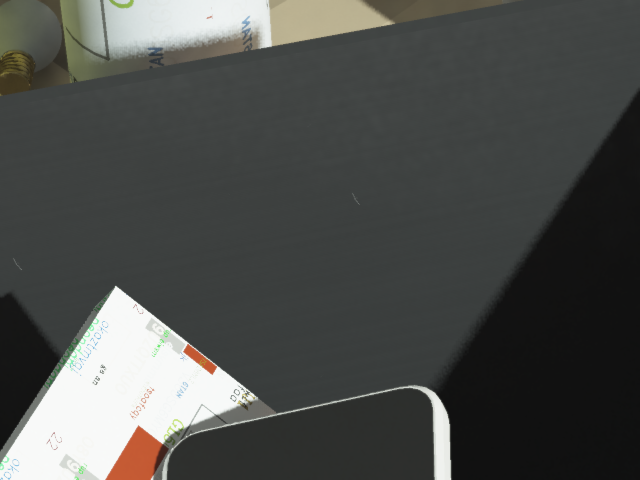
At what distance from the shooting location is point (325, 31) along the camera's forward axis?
43.11 inches

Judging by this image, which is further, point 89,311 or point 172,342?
point 89,311

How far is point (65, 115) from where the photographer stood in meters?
0.723

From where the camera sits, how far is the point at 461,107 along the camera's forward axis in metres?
0.756

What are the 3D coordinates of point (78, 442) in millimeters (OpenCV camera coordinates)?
(-60, 50, 678)

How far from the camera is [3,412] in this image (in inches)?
31.04

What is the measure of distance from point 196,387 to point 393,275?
103mm

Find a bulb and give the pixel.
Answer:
(26, 43)

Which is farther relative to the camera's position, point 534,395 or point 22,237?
point 534,395

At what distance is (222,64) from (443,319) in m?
0.125

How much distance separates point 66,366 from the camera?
688 mm

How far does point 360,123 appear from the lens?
2.462ft

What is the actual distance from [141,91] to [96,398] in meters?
0.088

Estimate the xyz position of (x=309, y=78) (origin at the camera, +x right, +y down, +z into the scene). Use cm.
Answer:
(-0.3, -4.4, 73.5)

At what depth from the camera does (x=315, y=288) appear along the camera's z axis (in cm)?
78.7

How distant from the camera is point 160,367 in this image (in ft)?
2.309

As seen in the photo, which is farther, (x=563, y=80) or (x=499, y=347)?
(x=499, y=347)

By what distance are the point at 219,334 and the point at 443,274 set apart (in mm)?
68
